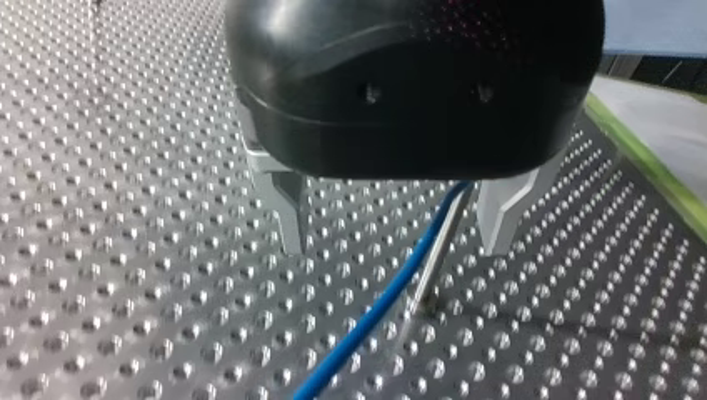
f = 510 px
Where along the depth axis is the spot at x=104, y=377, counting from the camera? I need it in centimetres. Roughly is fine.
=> about 19 centimetres
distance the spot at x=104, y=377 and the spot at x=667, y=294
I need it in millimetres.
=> about 322 millimetres
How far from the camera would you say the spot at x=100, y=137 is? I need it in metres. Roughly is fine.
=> about 0.32 metres
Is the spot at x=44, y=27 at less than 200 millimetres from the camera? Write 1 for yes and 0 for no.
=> 0
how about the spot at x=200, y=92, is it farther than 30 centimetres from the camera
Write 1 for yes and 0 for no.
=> 1
